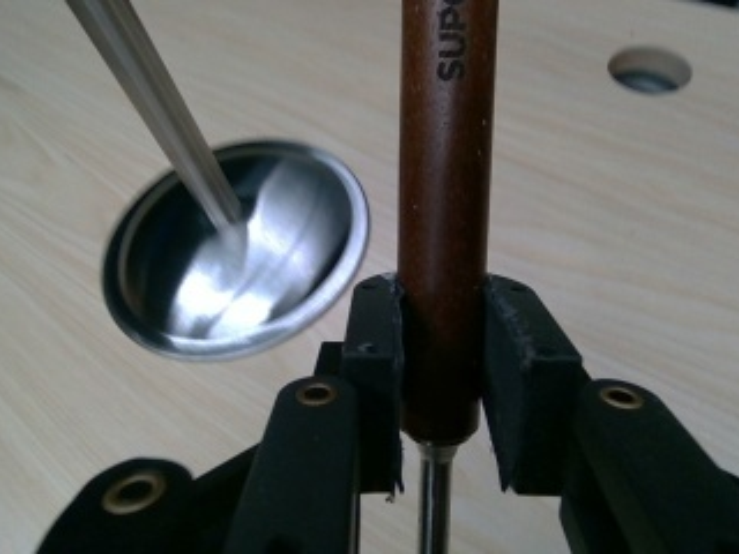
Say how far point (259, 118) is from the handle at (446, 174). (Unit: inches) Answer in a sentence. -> The distance of point (259, 118) from the handle at (446, 174) is about 10.6 inches.
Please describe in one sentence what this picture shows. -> A black gripper holds a dark brown handle with a metal shaft above a light wood-grain surface, near a shiny round metal bowl shape with a metal rod extending from it.
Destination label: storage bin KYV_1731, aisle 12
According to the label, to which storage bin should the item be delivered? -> Storage bin KYV_1731
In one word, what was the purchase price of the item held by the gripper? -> Unknown
